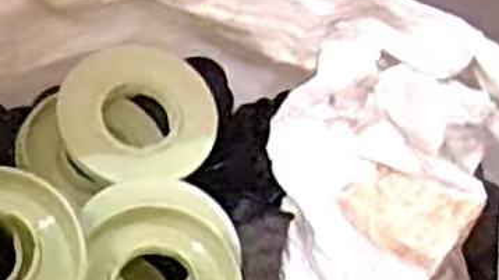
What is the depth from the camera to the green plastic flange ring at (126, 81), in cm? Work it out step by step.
Edges: (56, 113), (218, 113)
Actual size parallel to the image plane ≈ 13.5 cm
Size in the image = 218 − 56 = 162 px
Focal length ≈ 910 px
Depth = focal length × actual size / size in the image = 910 × 13.5 / 162 = 75.8 cm
